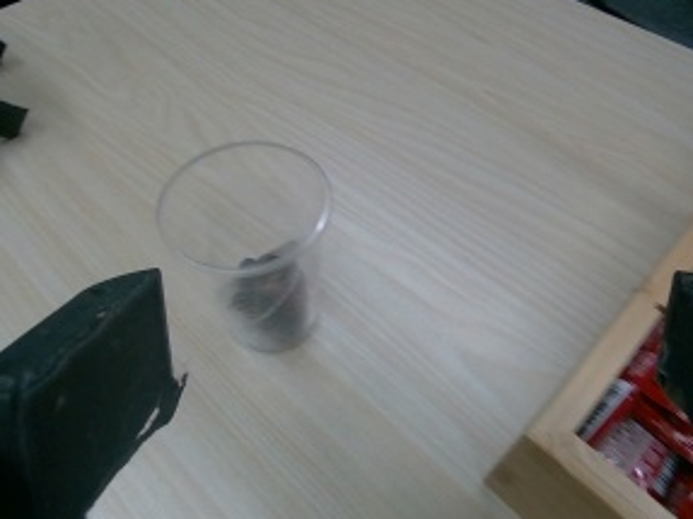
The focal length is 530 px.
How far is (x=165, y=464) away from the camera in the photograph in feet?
0.81

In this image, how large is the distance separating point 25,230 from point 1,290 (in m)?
0.04

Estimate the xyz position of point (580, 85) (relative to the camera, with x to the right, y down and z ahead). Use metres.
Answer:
(0.182, -0.135, 0.398)

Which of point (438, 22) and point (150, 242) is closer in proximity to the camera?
point (150, 242)

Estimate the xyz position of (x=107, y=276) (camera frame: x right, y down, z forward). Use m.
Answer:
(-0.138, 0.010, 0.307)

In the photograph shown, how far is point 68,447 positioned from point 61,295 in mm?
267

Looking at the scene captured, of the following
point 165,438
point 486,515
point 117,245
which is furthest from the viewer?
point 117,245

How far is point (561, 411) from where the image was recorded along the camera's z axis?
0.595 ft

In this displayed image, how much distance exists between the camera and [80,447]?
0.07m

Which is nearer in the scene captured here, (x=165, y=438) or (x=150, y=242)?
(x=165, y=438)

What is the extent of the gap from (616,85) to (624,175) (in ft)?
0.32

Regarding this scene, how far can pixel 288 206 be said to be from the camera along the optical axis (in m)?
0.26

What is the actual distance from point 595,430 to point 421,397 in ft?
0.29

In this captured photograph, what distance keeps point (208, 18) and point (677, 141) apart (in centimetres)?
38.8

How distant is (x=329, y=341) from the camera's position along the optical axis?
0.28 metres

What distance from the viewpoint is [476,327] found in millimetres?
283

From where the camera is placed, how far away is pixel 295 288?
23.1 cm

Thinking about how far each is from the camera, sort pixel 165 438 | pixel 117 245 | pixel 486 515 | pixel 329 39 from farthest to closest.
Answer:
pixel 329 39 → pixel 117 245 → pixel 165 438 → pixel 486 515

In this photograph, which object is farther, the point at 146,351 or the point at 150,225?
the point at 150,225

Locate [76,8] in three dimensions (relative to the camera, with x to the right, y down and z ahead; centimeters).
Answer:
(-23.9, -22.3, 46.9)

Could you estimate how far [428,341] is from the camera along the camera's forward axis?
0.28 metres

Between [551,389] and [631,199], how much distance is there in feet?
0.49

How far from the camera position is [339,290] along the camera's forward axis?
0.978 feet
